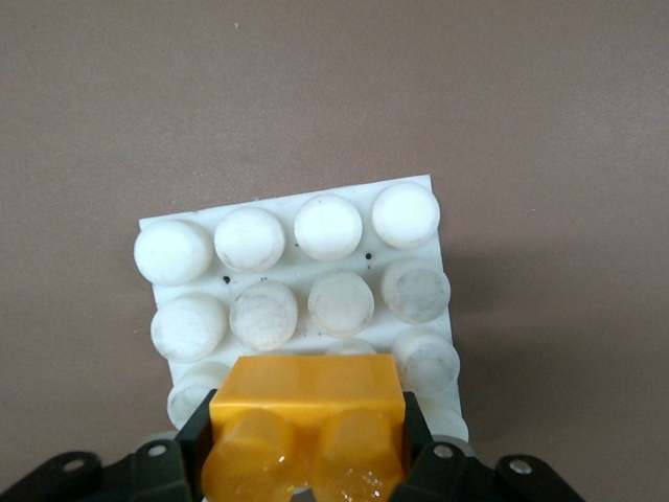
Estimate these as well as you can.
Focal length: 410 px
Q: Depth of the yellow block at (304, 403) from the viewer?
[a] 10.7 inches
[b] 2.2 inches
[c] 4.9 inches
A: c
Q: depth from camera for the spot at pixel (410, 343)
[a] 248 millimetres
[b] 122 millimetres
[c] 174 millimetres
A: c
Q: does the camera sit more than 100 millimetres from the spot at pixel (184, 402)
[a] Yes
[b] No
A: a
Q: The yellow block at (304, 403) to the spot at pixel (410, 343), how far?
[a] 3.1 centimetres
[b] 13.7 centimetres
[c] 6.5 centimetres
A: c
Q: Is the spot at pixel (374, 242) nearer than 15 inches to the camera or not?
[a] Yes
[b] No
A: a
